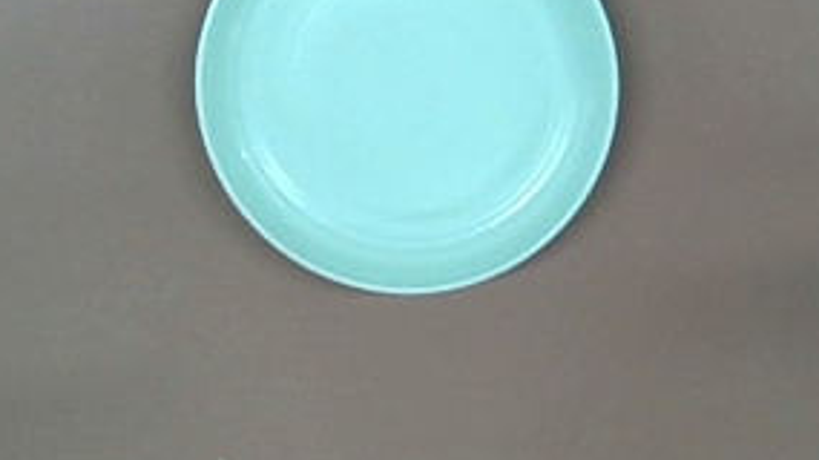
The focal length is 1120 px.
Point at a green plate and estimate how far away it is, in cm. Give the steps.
Position in the image: (406, 84)
Opposite edges: (196, 86), (622, 86)
Span in the image = 622 - 196 = 426 px
Actual span ≈ 20.1 cm
Distance = focal length × actual span / span in the image = 1120 × 20.1 / 426 = 52.8 cm
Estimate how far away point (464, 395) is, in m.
0.577
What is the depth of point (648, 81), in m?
0.548
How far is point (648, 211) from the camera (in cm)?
55.9
